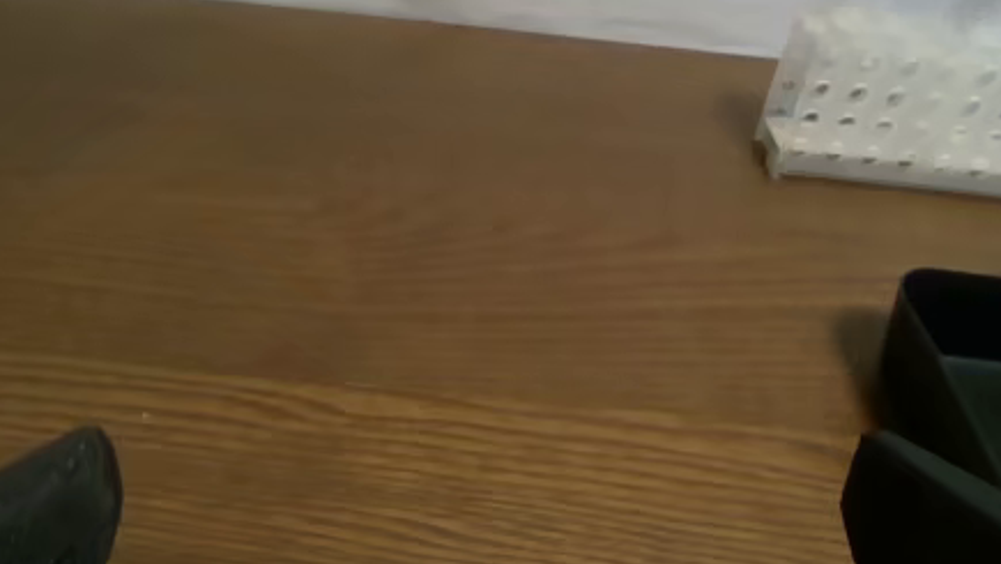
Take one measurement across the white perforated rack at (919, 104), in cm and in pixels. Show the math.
Real size: about 9.6 cm
Edges: (932, 186), (950, 24)
Size in pixels = sqrt((950 - 932)^2 + (186 - 24)^2) = 163 px
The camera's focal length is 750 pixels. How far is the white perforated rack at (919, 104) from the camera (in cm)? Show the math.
Distance from the camera = focal length * real size / size in pixels = 750 * 9.6 / 163 = 44.2 cm
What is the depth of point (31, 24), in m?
0.541
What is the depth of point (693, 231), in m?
0.400
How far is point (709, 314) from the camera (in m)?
0.347
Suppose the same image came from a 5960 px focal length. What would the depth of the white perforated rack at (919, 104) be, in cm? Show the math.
Distance from the camera = focal length * real size / size in pixels = 5960 * 9.6 / 163 = 351.0 cm
